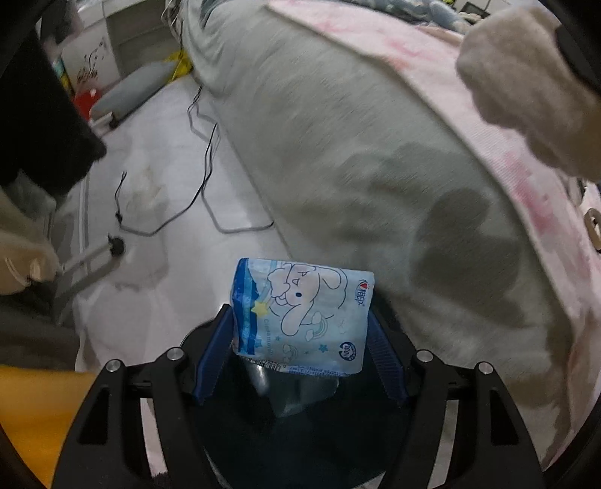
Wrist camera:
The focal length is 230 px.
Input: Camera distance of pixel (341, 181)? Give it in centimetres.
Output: About 20.5 cm.
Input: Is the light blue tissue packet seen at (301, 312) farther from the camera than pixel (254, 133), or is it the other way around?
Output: Pixel (254, 133).
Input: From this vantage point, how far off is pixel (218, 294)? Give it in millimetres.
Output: About 469 mm.
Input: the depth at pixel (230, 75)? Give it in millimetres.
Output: About 379 mm.
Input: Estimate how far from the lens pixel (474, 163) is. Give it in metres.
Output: About 0.112 m.
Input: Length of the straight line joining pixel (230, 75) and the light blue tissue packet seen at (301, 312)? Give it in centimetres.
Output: About 50.8 cm.
